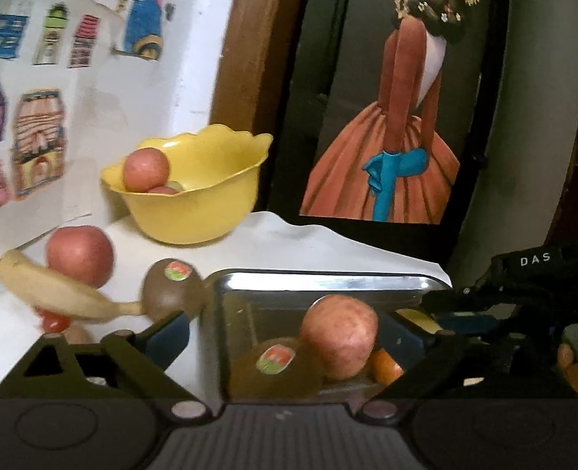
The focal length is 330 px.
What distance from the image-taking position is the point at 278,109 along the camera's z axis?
730 millimetres

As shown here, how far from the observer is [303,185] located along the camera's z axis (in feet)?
2.77

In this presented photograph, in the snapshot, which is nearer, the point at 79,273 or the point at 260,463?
the point at 260,463

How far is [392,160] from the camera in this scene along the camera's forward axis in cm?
91.9

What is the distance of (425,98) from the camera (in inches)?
34.29

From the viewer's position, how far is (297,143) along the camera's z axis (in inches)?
30.80

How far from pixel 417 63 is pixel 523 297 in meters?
0.86

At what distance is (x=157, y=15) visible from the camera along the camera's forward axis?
1.207 feet

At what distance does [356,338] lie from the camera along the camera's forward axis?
21.5cm

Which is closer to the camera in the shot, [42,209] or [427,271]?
[42,209]

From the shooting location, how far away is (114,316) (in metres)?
0.23

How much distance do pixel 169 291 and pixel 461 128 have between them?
110.2 centimetres

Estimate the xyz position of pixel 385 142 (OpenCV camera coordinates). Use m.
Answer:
(0.276, -0.264, 0.882)

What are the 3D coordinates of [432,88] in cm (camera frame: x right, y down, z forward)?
(44.5, -45.3, 86.7)

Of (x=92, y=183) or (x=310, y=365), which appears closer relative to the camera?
(x=310, y=365)

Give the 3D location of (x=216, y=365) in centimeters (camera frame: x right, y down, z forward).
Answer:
(-5.4, 9.7, 22.7)

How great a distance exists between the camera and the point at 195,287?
10.46 inches

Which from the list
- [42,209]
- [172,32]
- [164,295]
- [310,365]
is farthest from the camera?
[172,32]

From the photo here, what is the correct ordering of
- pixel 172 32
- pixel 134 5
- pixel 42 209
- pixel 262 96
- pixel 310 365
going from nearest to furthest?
pixel 310 365 < pixel 42 209 < pixel 134 5 < pixel 172 32 < pixel 262 96

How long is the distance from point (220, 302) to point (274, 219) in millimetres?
259

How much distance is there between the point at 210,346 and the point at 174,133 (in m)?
0.43

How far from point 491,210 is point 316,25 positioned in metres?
1.10

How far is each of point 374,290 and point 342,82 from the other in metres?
0.58
